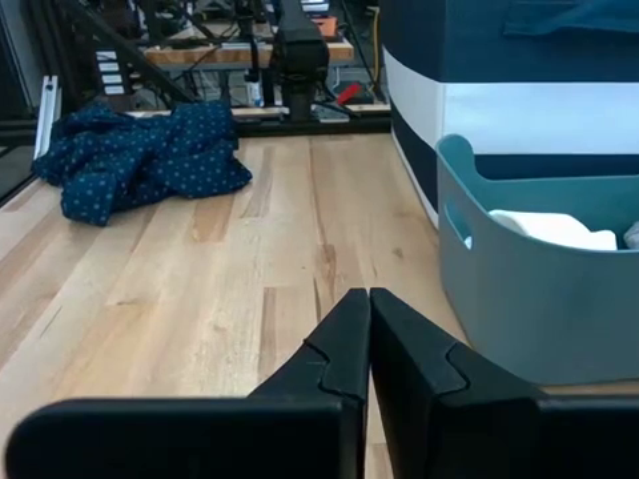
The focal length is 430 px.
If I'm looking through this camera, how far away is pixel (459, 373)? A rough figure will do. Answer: Along the camera's viewing axis, pixel (459, 373) is 6 cm out.
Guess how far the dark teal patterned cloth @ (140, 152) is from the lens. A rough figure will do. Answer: The distance between the lens and the dark teal patterned cloth @ (140, 152) is 49 cm.
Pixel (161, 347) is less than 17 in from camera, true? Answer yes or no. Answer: yes
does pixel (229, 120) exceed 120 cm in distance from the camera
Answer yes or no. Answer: no
